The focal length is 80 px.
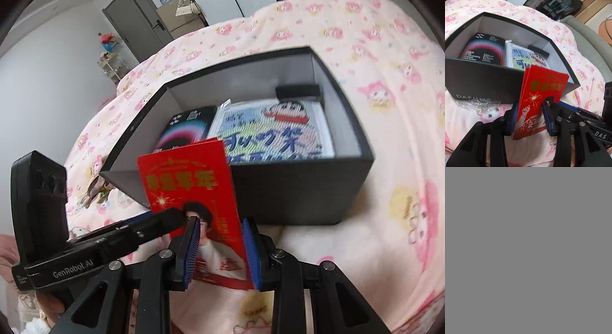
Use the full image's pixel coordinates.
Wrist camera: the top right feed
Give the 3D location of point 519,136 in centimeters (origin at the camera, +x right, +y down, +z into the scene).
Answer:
(-1.6, 9.6, 12.0)

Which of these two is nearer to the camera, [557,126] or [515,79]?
[557,126]

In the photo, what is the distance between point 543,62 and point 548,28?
21.94 inches

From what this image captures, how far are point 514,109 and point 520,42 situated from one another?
270 mm

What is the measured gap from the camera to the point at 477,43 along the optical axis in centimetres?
14.4

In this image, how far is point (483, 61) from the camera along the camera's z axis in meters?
0.13

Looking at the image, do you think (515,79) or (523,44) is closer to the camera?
(515,79)

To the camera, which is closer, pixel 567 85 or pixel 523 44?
pixel 567 85

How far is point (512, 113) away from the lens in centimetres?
8.6

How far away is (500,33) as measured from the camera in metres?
0.22

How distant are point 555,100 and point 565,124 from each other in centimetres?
7.6

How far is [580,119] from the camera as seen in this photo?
0.08m

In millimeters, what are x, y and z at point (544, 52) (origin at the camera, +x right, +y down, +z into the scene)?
(63, -122, 284)

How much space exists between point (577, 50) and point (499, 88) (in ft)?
2.86

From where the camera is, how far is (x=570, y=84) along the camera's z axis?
15.4cm

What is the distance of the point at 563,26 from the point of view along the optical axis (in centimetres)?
65.8

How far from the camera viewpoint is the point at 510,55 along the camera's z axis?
0.19 meters
